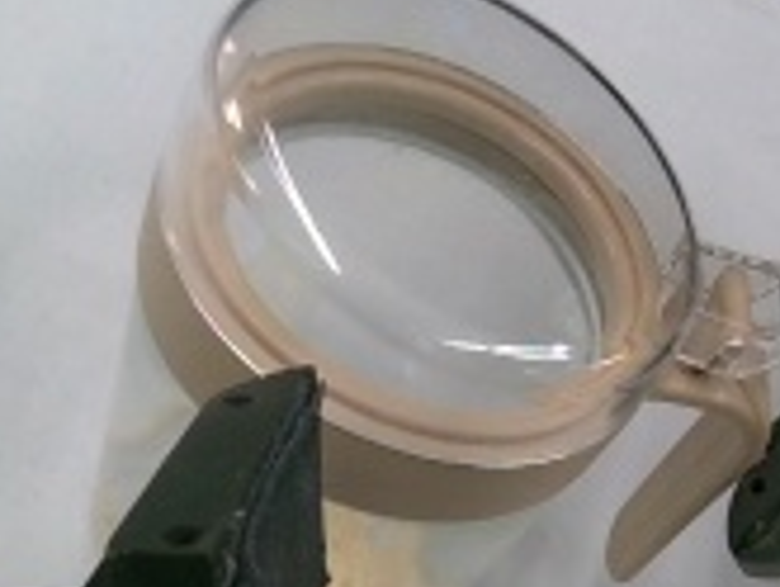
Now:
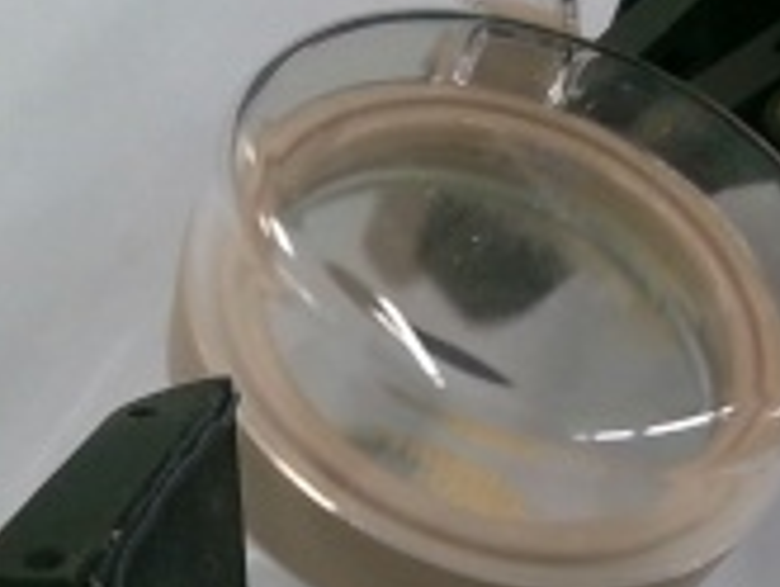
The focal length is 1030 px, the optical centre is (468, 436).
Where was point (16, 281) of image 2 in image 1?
[2, 54]
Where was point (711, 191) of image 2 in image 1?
moved
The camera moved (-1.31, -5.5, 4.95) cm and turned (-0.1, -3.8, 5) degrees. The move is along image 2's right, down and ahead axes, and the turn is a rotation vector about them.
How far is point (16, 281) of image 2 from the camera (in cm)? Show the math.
Same point in image 1: (2, 54)
Lens distortion: small
Without the rotation = (2, 54) rotated by (0.1, 3.8, -5) degrees = (51, 101)
Shift in y = 101 − 281 = -180 px
Pixels from centre = 101 − 436 = -335 px
Depth = (focal length × move down − pixels from centre × move ahead) / shift = (1030 × (-5.5) − (-335) × 4.95) / (-180) = (-5665 − (-1658.25)) / (-180) = -4006.75 / (-180) = 22.3 cm
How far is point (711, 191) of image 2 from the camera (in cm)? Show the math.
Same point in image 1: it moved, so can't triangulate
Depth by eye ≈ 14.4 cm
